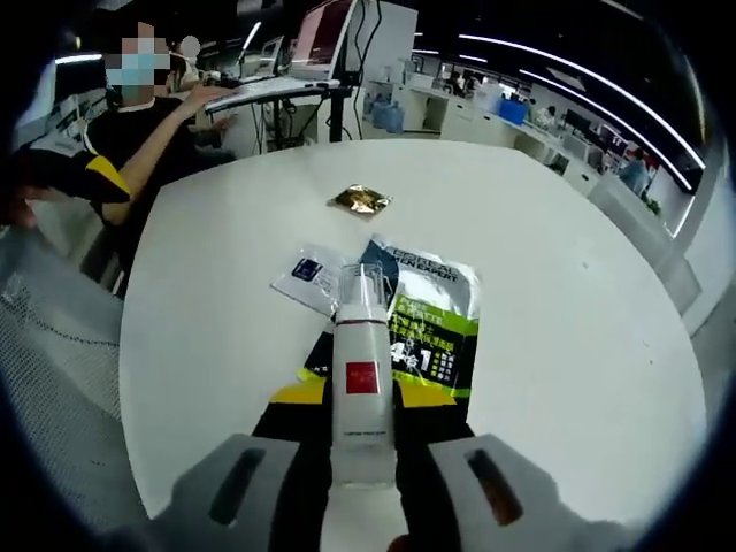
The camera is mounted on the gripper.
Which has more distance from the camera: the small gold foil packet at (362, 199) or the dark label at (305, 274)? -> I think the small gold foil packet.
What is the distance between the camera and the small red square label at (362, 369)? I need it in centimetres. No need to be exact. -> About 10 centimetres from the camera.
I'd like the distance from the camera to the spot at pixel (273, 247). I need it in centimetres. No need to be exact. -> Close to 23 centimetres.
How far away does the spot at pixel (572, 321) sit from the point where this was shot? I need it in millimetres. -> The camera is 197 millimetres from the spot at pixel (572, 321).
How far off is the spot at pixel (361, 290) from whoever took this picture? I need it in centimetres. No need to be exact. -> 14 centimetres or so.
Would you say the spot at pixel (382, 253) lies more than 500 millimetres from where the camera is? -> No
